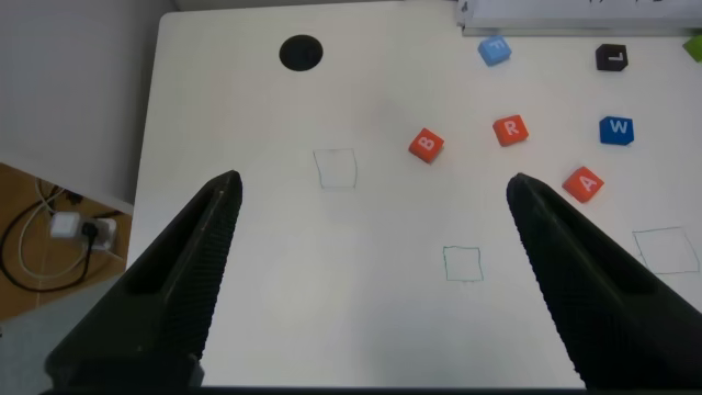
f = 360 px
1. 0.8 in: is the block at column 582, row 183 wider than that? Reply YES or NO.
YES
2. Estimate the distance from the camera to the block at column 582, row 183. Round it.
It's roughly 16 in from the lens.
